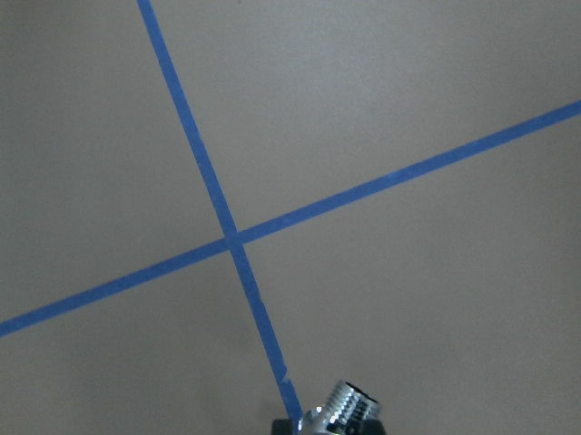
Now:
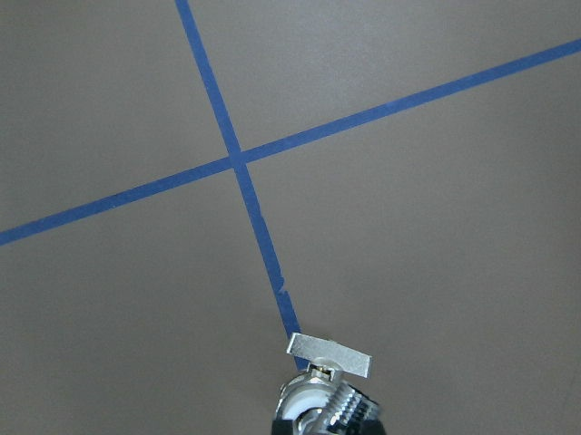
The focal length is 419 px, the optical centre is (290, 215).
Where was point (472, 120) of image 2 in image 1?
[478, 190]
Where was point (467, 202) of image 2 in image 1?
[475, 280]
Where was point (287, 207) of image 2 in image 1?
[287, 290]
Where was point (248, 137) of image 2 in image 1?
[244, 215]
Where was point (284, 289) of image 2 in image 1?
[287, 378]
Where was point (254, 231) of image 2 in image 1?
[254, 318]
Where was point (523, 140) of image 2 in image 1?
[532, 211]
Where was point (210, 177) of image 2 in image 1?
[206, 260]
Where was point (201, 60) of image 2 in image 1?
[192, 132]
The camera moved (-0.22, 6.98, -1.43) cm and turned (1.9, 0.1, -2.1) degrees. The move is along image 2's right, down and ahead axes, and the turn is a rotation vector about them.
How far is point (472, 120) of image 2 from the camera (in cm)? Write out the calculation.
Same point in image 1: (478, 190)
Lens distortion: small
With the camera's turn undone = (478, 190) rotated by (-1.9, -0.1, 2.1) degrees = (477, 211)
Disparity in y = 211 − 120 = 91 px
Pixels from centre = 211 − 215 = -4 px
Depth = (focal length × move down − pixels from centre × move ahead) ÷ disparity = (419 × 6.98 − (-4) × (-1.43)) ÷ 91 = (2924.62 − 5.72) ÷ 91 = 2918.9 ÷ 91 = 32.1 cm
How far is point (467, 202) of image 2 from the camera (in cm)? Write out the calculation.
Same point in image 1: (475, 280)
Lens distortion: small
With the camera's turn undone = (475, 280) rotated by (-1.9, -0.1, 2.1) degrees = (472, 301)
Disparity in y = 301 − 202 = 99 px
Pixels from centre = 301 − 215 = 86 px
Depth = (focal length × move down − pixels from centre × move ahead) ÷ disparity = (419 × 6.98 − 86 × (-1.43)) ÷ 99 = (2924.62 − (-122.98)) ÷ 99 = 3047.6 ÷ 99 = 30.8 cm
